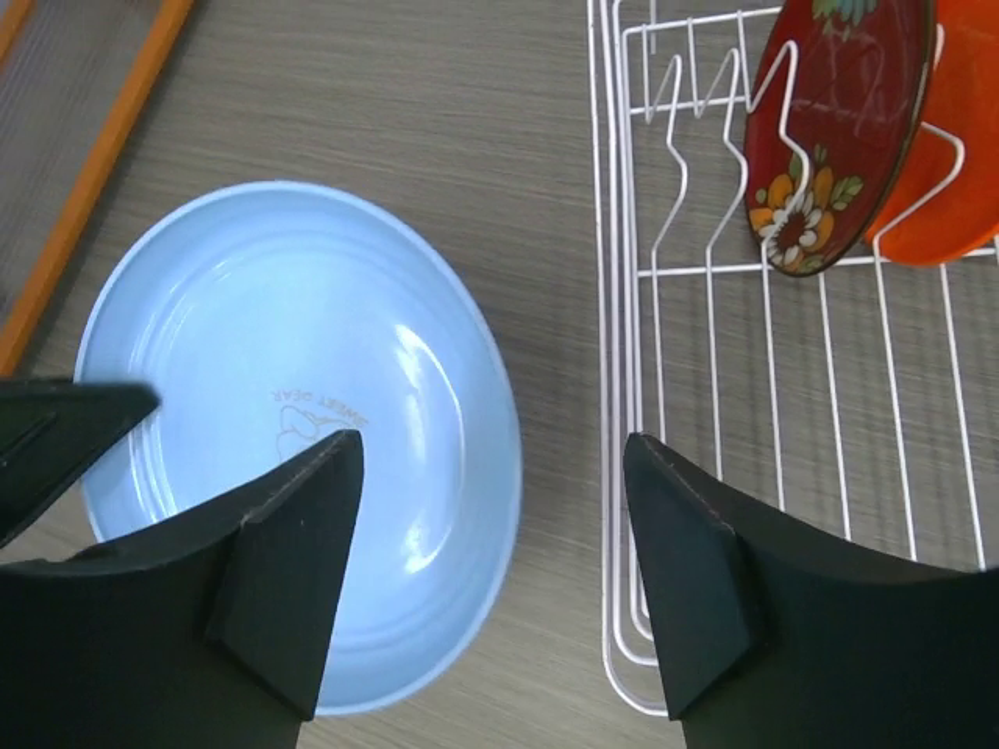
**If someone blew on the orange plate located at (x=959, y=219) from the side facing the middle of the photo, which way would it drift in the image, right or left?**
Right.

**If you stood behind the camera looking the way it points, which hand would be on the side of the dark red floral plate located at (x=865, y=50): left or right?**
Right.

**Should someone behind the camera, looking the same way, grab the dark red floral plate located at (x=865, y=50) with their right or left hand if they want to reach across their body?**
Left.

